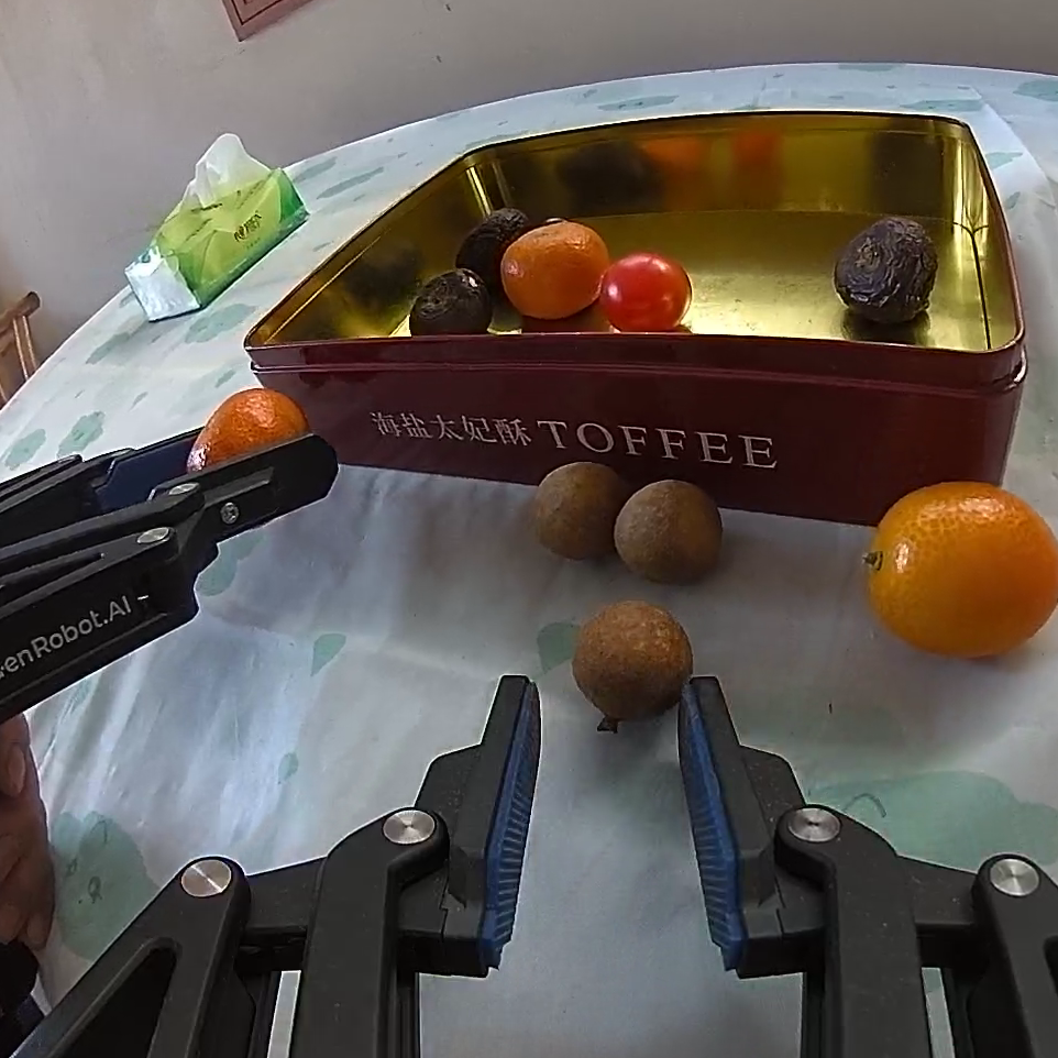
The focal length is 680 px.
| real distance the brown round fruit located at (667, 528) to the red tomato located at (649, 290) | 10 centimetres. |
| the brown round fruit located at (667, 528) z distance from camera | 15 centimetres. |
